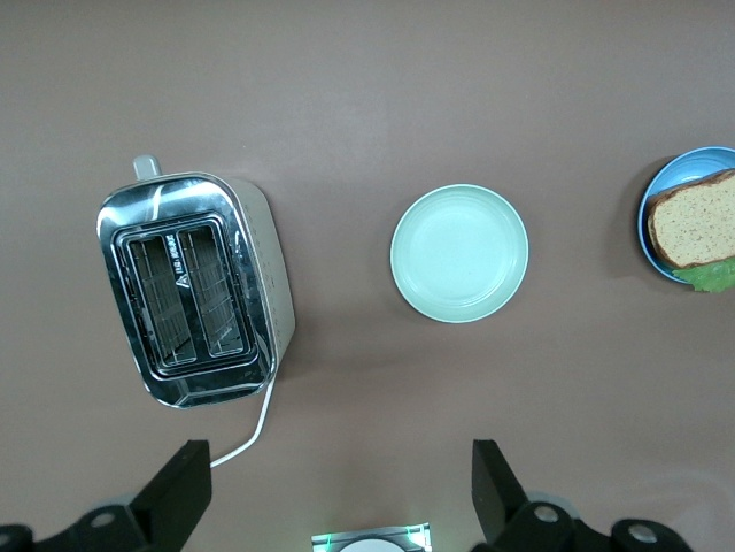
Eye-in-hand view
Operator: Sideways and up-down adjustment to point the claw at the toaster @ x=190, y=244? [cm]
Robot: 18.1 centimeters left, then 7.4 centimeters up.
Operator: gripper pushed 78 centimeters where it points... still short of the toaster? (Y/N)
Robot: N.
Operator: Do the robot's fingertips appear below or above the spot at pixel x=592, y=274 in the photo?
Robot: Below.
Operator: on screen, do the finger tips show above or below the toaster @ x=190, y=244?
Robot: Below.
